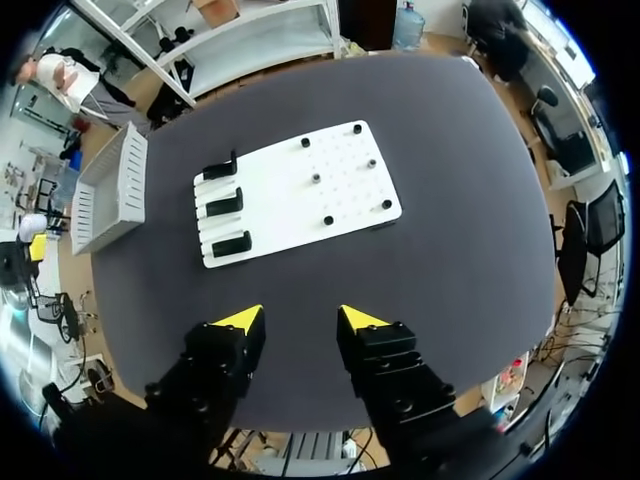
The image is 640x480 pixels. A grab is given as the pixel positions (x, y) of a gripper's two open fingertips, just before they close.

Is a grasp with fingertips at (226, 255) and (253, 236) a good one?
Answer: No

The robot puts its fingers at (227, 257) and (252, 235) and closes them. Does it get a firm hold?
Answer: No

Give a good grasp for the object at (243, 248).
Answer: [[236, 232], [241, 261]]

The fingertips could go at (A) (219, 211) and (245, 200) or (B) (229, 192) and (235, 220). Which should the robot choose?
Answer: B

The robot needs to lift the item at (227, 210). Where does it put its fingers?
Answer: [[228, 194], [233, 220]]

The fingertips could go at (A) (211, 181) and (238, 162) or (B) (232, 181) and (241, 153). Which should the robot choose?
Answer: B

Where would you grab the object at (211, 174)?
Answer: [[223, 160], [226, 183]]

